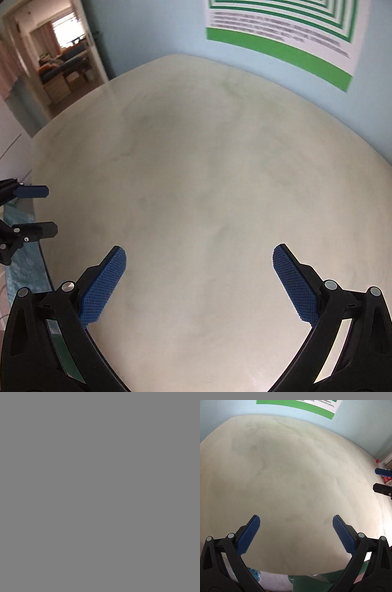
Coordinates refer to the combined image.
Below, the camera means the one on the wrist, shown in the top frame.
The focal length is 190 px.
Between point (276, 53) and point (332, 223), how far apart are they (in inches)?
16.68

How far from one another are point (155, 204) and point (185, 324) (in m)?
0.166

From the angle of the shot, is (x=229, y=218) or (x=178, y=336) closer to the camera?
(x=178, y=336)

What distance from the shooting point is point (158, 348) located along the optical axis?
6.40 inches

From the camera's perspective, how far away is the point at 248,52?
39.4 centimetres

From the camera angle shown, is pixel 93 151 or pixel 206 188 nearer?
pixel 206 188

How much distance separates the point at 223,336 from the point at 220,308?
0.123 feet

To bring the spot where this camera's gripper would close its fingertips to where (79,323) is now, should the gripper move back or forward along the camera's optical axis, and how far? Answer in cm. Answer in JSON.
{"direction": "back", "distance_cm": 8.7}

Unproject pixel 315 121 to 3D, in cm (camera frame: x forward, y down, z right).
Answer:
(32.0, -16.4, 26.0)

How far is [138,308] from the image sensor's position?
0.625 ft

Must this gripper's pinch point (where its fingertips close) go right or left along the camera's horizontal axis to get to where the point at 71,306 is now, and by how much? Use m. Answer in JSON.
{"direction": "left", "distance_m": 0.052}

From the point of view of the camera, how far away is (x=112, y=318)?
0.184 metres

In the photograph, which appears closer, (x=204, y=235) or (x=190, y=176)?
(x=204, y=235)

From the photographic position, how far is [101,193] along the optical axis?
0.279 m

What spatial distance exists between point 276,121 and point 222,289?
31.8 centimetres

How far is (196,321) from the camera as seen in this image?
0.585ft

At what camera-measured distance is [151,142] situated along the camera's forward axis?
0.323 m

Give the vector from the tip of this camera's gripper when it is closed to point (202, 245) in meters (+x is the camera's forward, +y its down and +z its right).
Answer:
(0.096, 0.024, 0.004)

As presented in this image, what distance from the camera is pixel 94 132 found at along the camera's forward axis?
36.5 cm

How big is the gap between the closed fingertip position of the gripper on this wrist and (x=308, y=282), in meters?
0.079

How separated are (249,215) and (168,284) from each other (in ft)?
0.447

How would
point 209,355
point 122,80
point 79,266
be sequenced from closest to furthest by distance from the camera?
point 209,355 → point 79,266 → point 122,80

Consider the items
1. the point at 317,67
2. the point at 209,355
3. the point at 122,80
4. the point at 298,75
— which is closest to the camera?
the point at 209,355

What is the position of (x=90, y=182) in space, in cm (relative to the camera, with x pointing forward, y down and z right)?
(29.5, -2.5, -19.0)

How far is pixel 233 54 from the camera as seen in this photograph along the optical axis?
17.31 inches

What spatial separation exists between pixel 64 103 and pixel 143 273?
3.362 meters

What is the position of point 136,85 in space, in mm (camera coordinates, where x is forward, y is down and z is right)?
(459, -327, -179)
